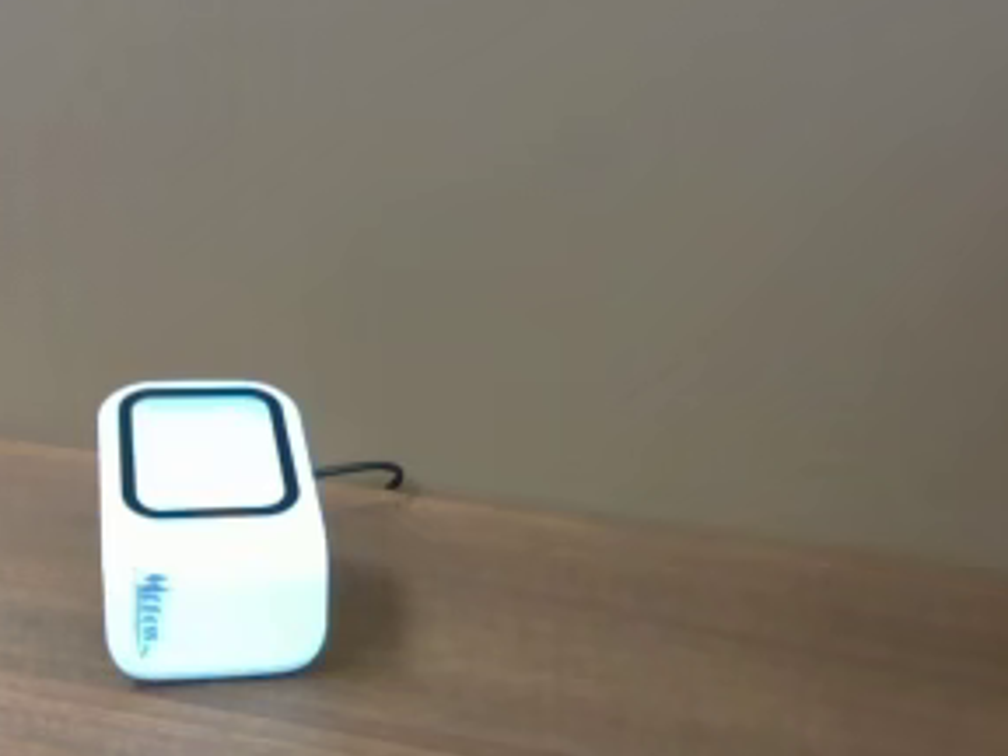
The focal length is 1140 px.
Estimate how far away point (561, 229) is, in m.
0.57
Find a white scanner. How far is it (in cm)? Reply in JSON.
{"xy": [215, 530], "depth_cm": 44.8}
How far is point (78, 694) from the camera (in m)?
0.45
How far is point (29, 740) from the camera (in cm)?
41.8
